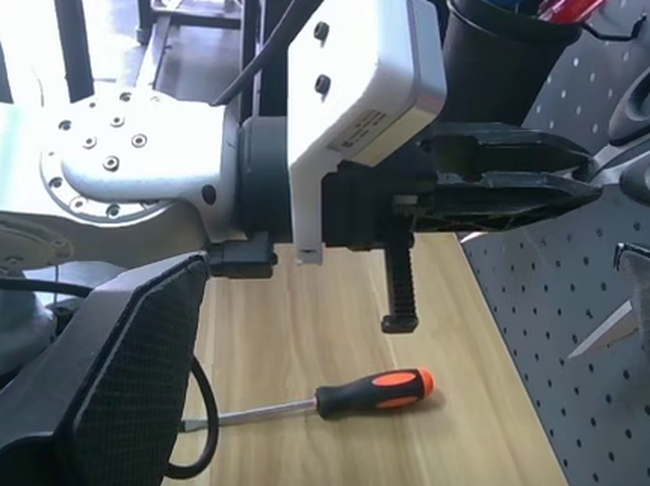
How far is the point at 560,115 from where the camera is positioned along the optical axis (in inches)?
17.62

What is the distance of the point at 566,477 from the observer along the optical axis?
16.27 inches

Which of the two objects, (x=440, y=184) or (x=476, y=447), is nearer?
(x=440, y=184)

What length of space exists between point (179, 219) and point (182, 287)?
0.131 m

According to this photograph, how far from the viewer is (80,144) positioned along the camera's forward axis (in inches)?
8.67

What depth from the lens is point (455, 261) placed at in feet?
1.964

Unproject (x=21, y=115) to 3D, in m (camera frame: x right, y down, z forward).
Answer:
(-0.114, -0.048, 0.228)

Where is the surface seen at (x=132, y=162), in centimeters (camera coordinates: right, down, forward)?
(-6.9, -2.9, 21.7)

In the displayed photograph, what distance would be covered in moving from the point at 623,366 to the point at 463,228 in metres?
0.172

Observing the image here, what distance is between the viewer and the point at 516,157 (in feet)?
0.776

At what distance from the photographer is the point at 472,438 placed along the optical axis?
1.430ft

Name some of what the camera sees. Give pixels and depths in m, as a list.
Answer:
- screwdriver (351, 397): 0.433 m

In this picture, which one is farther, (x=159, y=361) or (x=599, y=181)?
(x=599, y=181)

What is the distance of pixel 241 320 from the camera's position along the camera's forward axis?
51.7cm

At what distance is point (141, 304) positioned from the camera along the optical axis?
7.9 cm

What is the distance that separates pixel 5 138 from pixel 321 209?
121mm

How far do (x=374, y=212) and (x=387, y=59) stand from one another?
3.24 inches
